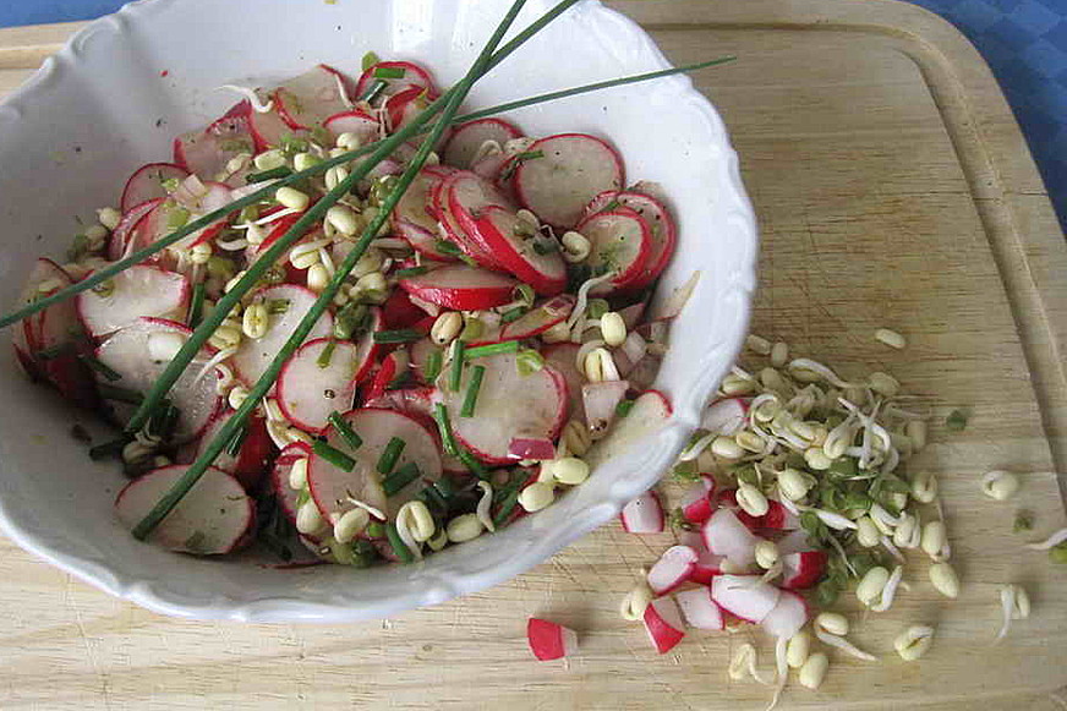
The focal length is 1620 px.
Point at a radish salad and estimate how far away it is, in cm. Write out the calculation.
Pixel: (394, 343)
Edge pixels: (27, 367), (678, 299)
Span in the image = sqrt((678 - 27)**2 + (367 - 299)**2) = 655 px
True span ~ 17.2 cm
Depth = focal length * true span / span in the image = 1620 * 17.2 / 655 = 42.5 cm
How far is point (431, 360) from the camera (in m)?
0.417
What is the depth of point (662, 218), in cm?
43.7
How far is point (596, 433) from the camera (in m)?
0.412
